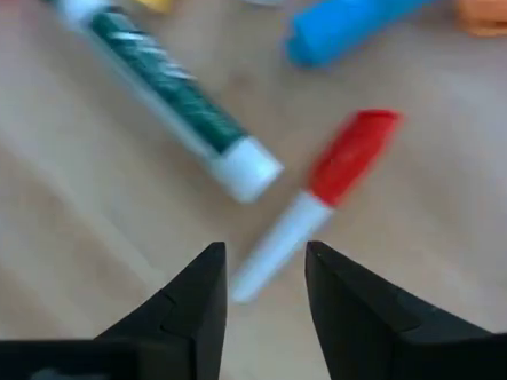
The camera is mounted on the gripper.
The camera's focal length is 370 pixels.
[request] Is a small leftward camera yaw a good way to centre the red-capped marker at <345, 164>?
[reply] no
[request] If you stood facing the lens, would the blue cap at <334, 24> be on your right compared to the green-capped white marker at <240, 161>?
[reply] no
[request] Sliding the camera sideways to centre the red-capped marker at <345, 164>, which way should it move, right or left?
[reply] right
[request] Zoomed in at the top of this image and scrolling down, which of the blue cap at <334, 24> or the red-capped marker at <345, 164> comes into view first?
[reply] the blue cap
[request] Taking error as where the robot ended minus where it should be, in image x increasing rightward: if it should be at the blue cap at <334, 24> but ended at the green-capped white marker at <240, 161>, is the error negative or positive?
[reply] negative
